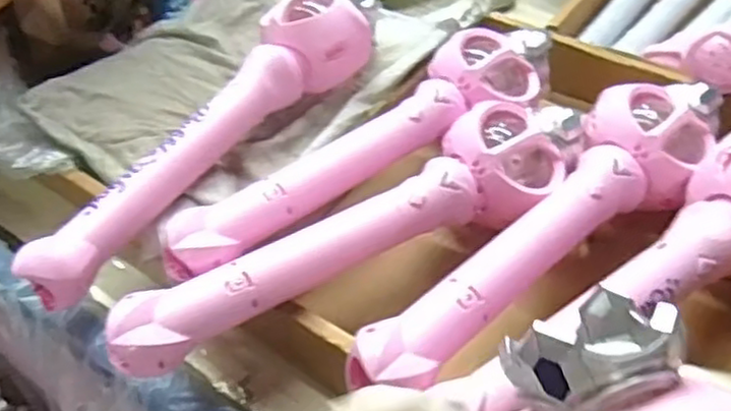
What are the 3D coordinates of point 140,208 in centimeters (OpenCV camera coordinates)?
(-15.8, 0.2, 50.9)

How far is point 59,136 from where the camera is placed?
22.65 inches

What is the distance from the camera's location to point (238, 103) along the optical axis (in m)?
0.56

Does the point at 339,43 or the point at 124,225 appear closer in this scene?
the point at 124,225

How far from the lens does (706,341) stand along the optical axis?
0.50 m

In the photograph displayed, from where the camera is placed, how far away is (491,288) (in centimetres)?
43.6

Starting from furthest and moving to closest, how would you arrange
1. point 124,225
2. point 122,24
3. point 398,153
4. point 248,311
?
point 122,24
point 398,153
point 124,225
point 248,311

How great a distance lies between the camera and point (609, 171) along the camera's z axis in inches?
19.77

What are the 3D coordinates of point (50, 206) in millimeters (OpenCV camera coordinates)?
(-272, 0, 624)

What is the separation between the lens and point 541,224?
48.0 cm

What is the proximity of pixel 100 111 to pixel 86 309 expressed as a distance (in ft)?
0.57

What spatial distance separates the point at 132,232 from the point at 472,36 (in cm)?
31.9

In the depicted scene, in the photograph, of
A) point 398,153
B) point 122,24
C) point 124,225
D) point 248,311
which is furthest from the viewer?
point 122,24

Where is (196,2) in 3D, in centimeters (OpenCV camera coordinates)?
(-15.8, -19.1, 67.3)

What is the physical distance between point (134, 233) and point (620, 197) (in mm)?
342

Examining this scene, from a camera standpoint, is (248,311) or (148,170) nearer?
(248,311)

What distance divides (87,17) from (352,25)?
0.920ft

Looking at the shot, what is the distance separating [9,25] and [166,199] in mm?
261

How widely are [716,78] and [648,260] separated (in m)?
0.20

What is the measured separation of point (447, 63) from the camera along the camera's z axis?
59.8 centimetres

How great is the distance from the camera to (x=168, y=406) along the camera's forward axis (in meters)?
0.46

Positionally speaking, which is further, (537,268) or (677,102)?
(677,102)

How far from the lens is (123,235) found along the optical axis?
498 mm
